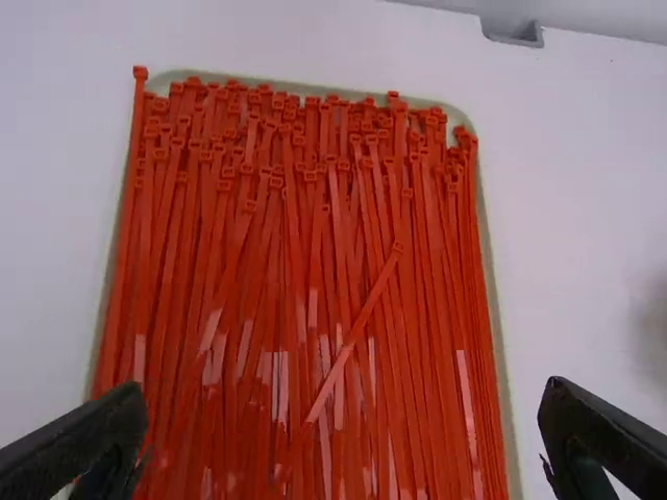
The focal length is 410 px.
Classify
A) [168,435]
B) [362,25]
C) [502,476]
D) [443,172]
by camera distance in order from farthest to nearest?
[362,25] > [443,172] > [502,476] > [168,435]

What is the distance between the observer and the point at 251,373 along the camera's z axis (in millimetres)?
246

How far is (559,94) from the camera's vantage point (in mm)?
387

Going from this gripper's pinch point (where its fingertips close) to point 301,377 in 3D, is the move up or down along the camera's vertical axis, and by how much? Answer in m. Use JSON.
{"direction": "down", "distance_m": 0.042}

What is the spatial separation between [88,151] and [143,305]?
120mm

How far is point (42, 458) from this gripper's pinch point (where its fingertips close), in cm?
5.7

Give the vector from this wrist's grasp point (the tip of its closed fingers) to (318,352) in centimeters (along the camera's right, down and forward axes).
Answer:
(-1.6, 2.8, 16.2)

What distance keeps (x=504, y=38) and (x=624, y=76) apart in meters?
0.134

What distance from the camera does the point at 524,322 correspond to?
30.3 cm

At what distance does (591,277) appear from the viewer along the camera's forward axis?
32.7 cm

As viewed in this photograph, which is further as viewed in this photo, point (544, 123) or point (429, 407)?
point (544, 123)

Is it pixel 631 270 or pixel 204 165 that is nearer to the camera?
pixel 204 165

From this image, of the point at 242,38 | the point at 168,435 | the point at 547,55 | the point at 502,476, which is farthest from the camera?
the point at 547,55

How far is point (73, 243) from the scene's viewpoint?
25.6 centimetres

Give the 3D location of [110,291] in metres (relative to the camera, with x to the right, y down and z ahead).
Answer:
(-0.141, 0.023, 0.246)

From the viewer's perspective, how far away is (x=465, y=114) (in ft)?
1.110

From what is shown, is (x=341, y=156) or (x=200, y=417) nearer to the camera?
(x=200, y=417)

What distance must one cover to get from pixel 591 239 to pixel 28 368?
411mm

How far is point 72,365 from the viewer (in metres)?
0.234

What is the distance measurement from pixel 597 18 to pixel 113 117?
0.481 meters

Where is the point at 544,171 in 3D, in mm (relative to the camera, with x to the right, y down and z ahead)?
(176, -72, 352)

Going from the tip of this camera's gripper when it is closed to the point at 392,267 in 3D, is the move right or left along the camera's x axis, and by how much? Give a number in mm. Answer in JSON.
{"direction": "right", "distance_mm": 34}

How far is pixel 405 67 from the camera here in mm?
360

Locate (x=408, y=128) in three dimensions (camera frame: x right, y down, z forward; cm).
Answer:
(5.3, -10.1, 32.9)

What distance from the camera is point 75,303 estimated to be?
0.804 ft

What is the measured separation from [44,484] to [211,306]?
19.3 centimetres

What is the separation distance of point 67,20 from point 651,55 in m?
0.555
